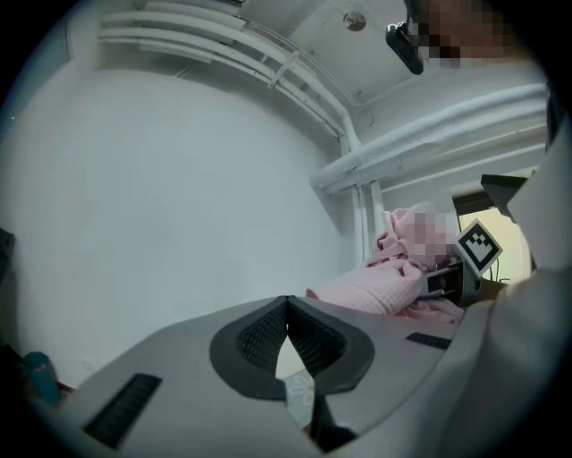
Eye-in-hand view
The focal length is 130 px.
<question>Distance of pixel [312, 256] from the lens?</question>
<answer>The depth is 1079 millimetres.</answer>
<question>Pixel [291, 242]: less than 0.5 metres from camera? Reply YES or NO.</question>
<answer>NO.</answer>
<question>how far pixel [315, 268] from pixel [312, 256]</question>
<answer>Close to 109 millimetres.</answer>
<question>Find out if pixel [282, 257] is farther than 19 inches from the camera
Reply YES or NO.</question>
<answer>YES.</answer>
